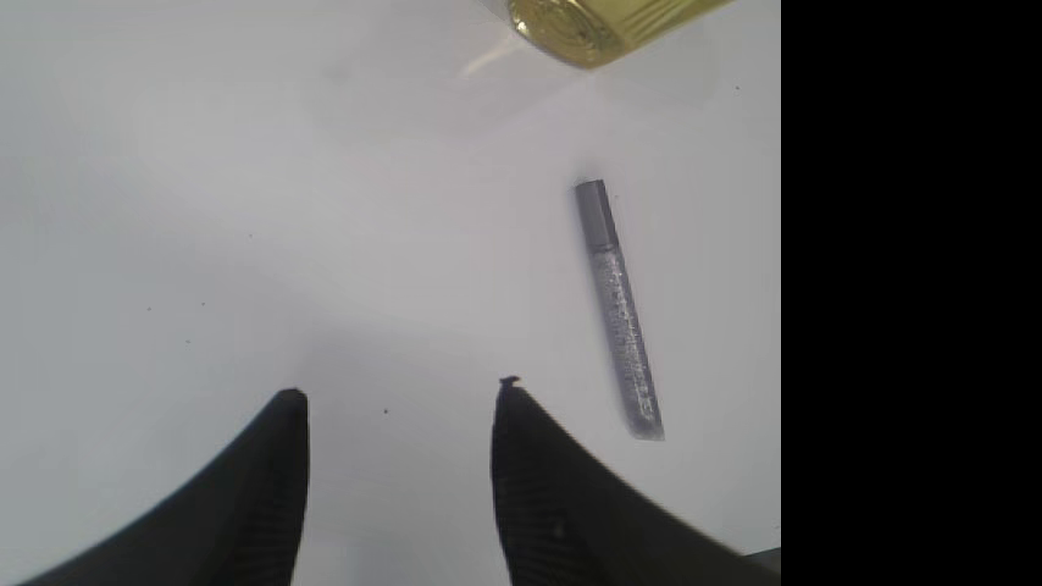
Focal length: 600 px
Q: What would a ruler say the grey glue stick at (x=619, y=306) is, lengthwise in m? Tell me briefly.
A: It comes to about 0.126m.
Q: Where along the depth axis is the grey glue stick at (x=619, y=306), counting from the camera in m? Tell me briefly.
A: The grey glue stick at (x=619, y=306) sits about 0.281m away.
